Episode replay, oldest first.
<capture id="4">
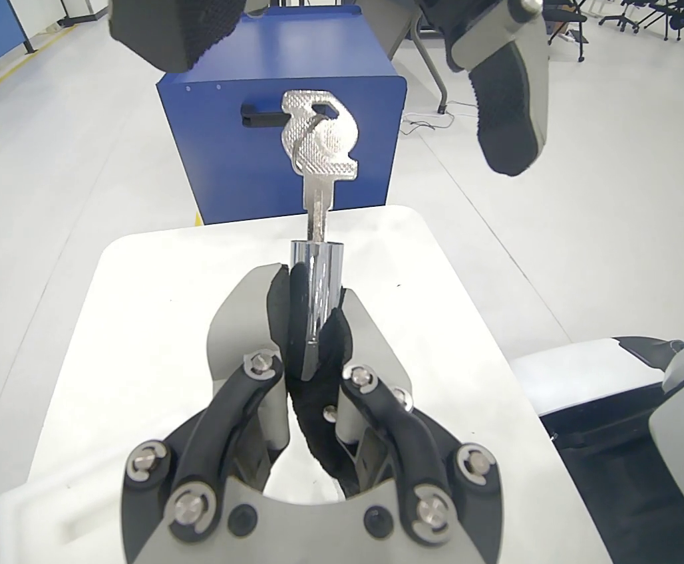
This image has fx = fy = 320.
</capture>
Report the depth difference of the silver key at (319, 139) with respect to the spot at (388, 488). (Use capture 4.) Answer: The silver key at (319, 139) is 4.8 centimetres farther back.
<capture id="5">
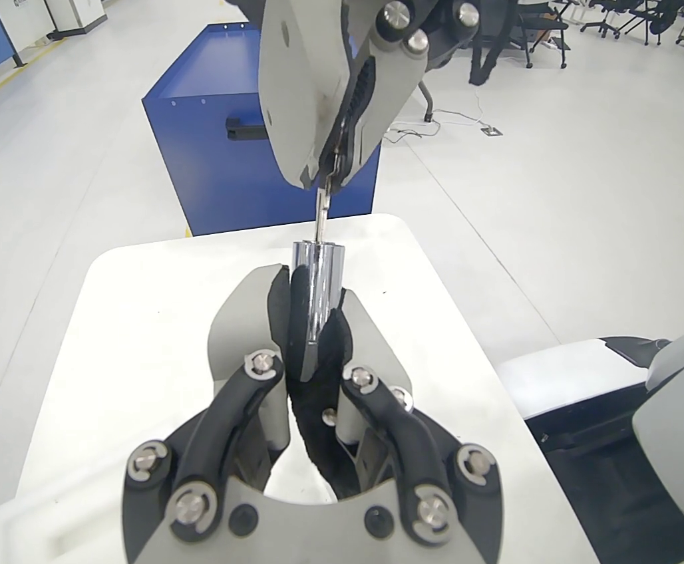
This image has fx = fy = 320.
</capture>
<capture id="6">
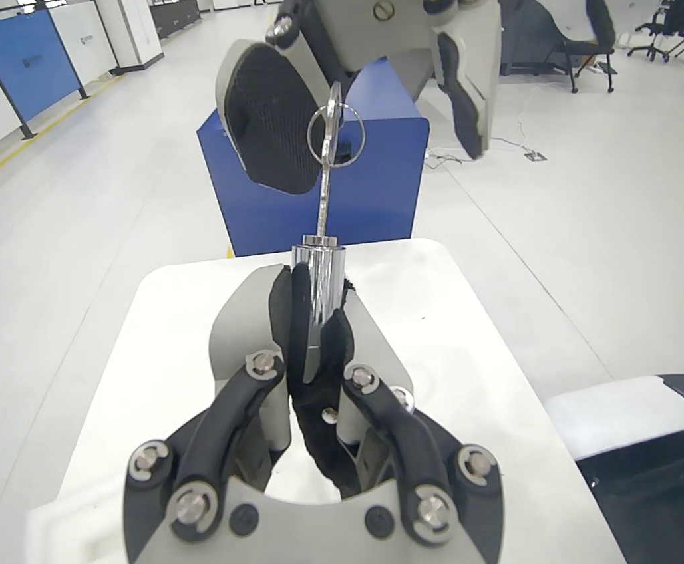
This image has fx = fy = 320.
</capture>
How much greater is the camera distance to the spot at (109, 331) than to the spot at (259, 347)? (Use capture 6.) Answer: Something like 116.3 centimetres.
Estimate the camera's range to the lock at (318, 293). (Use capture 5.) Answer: Somewhere near 11.2 centimetres.
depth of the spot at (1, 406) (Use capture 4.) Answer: It's about 89.9 centimetres away.
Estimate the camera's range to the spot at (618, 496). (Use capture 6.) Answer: The spot at (618, 496) sits about 60.3 centimetres away.
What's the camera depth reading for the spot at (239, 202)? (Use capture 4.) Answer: 65.7 centimetres, roughly.
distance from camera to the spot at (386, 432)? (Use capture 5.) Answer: It's roughly 7.6 centimetres from the lens.
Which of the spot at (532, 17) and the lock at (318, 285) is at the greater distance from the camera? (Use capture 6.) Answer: The spot at (532, 17) sits farther back.
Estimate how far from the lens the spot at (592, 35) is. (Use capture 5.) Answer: It's 486.7 centimetres away.
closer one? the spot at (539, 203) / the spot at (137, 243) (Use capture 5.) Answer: The spot at (137, 243).
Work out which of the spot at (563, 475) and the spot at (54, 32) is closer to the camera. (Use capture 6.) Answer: The nearer one is the spot at (563, 475).
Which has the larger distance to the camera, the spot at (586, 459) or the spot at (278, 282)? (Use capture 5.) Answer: The spot at (586, 459) is farther.
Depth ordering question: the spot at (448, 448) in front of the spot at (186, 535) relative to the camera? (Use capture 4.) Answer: nope
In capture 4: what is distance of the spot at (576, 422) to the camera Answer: 67.7 centimetres from the camera.
